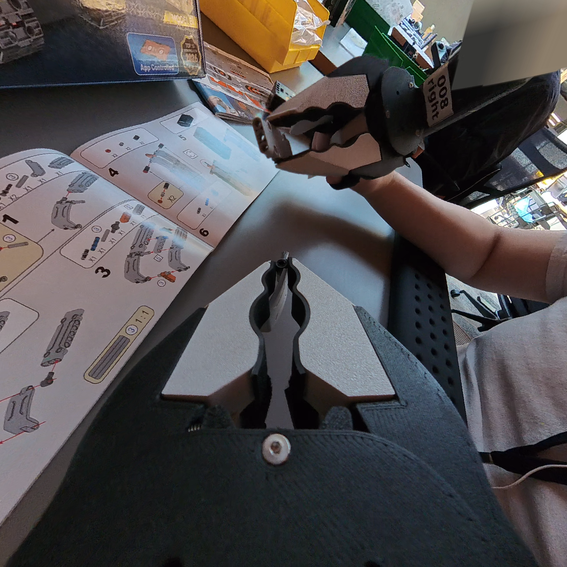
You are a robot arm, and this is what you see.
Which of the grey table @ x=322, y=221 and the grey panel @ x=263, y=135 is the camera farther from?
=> The grey table
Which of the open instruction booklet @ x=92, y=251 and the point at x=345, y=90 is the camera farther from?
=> The point at x=345, y=90
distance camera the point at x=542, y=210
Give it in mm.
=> 3620 millimeters
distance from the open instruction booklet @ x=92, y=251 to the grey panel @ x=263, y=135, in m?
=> 0.133 meters
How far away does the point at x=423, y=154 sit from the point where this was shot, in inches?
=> 36.0 inches
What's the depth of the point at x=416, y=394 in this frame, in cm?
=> 6.4 centimeters
